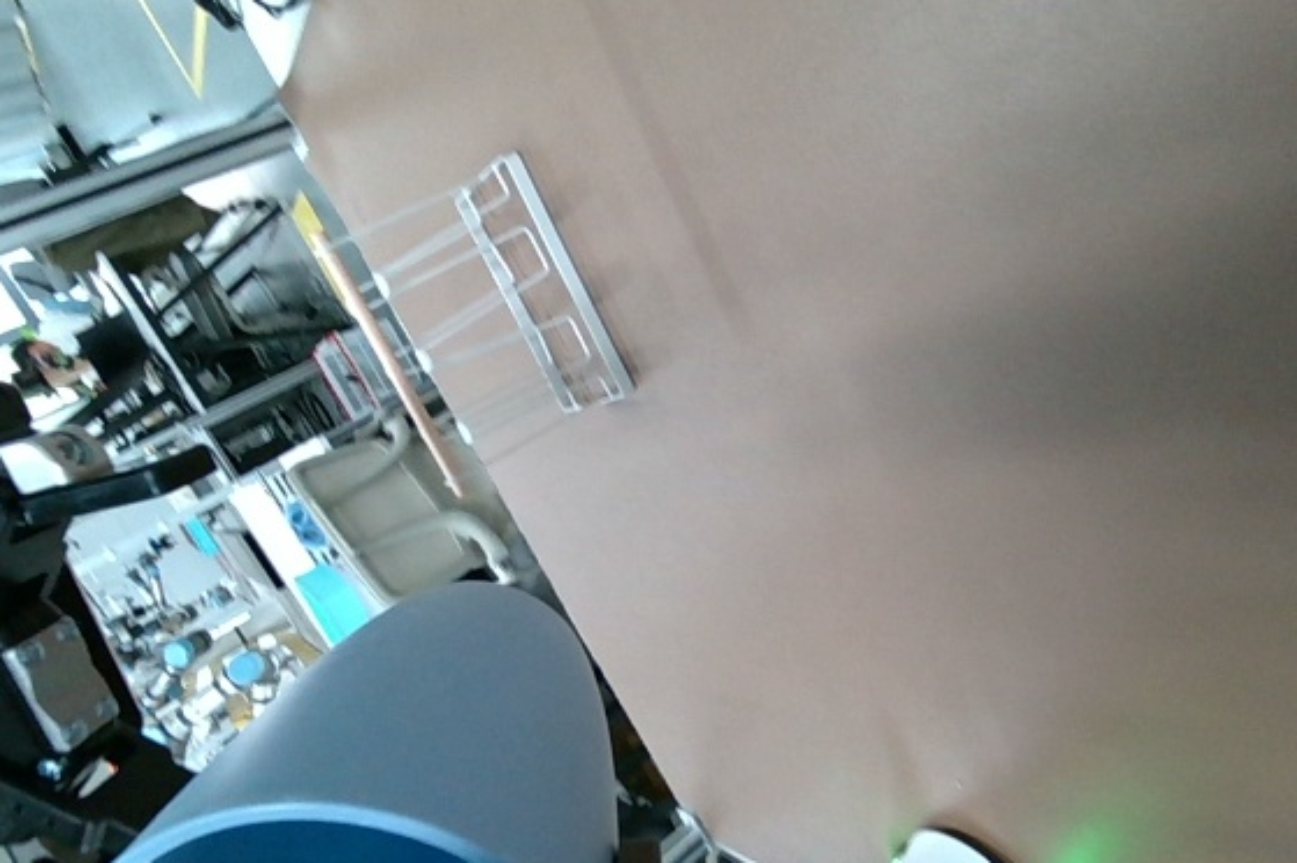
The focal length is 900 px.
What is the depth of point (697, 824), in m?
1.314
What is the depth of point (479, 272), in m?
0.905
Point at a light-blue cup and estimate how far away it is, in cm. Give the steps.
Location: (416, 803)
Edges: (147, 830), (613, 845)
Apparent size = sqrt((613 - 147)^2 + (845 - 830)^2) = 466 px
True size ≈ 6.7 cm
Distance = focal length * true size / apparent size = 900 * 6.7 / 466 = 12.9 cm
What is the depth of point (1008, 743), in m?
0.671
